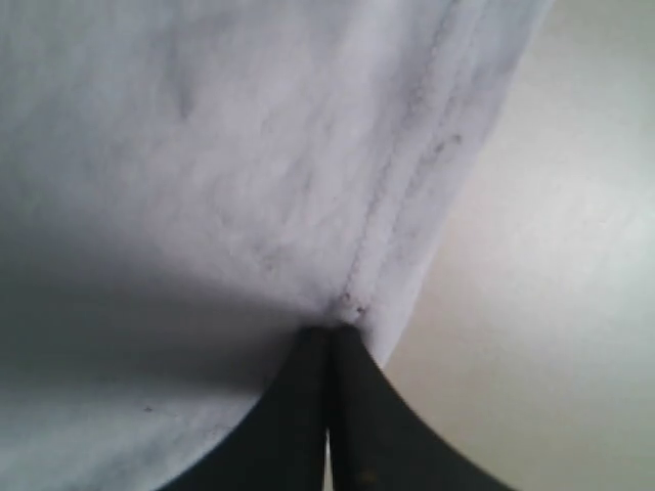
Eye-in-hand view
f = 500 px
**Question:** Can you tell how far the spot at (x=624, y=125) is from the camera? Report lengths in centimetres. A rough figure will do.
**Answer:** Around 12 cm.

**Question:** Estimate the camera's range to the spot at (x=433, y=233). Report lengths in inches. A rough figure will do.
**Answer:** 4 in.

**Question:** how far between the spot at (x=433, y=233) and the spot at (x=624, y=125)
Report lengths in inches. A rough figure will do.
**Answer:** About 2 in apart.

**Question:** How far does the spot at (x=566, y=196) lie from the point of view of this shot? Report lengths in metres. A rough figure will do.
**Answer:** Roughly 0.13 m from the viewpoint.

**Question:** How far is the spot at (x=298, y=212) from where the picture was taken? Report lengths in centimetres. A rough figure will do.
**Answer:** 10 cm or so.

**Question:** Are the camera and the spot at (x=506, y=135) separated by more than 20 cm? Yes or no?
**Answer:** no

